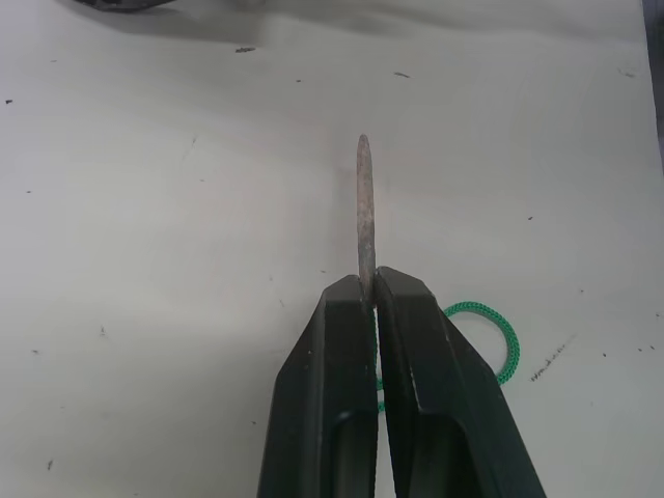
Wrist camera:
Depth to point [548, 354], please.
11.9 cm
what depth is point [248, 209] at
12.9 cm
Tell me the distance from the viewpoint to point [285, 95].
15.2 cm
